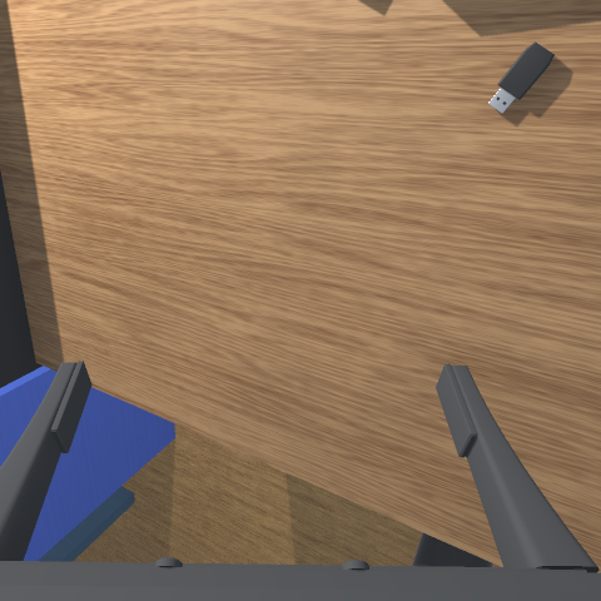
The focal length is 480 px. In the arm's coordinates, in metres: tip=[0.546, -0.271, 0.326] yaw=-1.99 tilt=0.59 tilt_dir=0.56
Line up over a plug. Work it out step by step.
Plug: pixel (521, 75)
Going straight down, the gripper lands at: (442, 205)
Offset right in the image: about 0.038 m
Offset up in the image: about 0.091 m
Image right, in the arm's axes = (cos(yaw), sin(yaw)) = (cos(-1.99), sin(-1.99)) = (-0.407, -0.913)
Image up, in the arm's axes = (-sin(yaw), cos(yaw)) = (0.913, -0.407)
Move = offset right * image right + offset up * image up = 0.038 * (-0.407, -0.913) + 0.091 * (0.913, -0.407) = (0.068, -0.072) m
Goal = tip + move = (0.546, -0.271) + (0.068, -0.072) = (0.614, -0.343) m
Distance to move = sqrt(0.068^2 + (-0.072)^2) = 0.099 m
Lined up to begin with (within 0.02 m)? 0.099 >= 0.02, so no
